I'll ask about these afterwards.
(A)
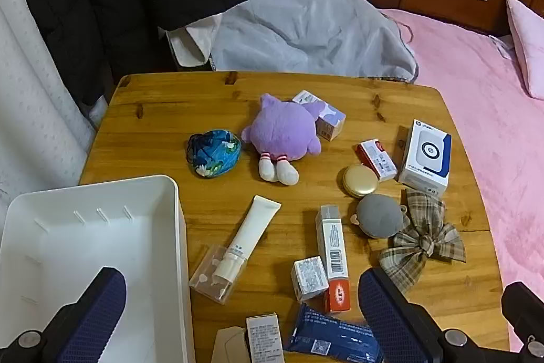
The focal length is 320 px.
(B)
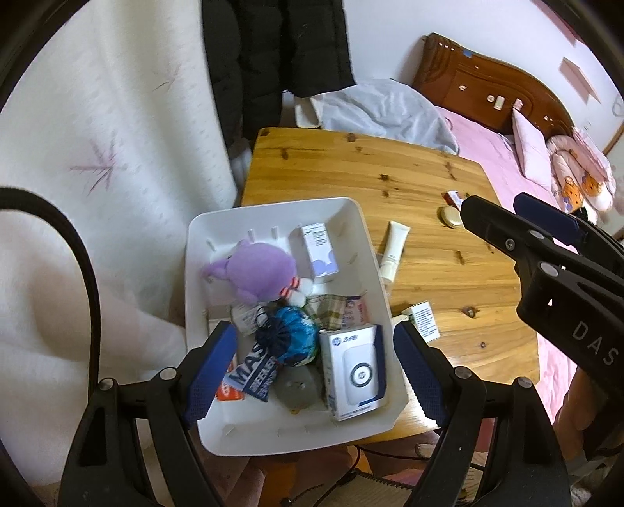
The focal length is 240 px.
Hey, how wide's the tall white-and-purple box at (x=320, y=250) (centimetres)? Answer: approximately 3.7 cm
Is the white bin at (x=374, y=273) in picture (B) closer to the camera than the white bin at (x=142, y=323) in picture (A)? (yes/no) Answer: yes
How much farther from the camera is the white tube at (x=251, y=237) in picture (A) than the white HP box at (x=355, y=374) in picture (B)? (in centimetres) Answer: 14.9 cm
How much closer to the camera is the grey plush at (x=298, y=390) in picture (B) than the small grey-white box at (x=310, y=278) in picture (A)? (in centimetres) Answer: 7.5 cm
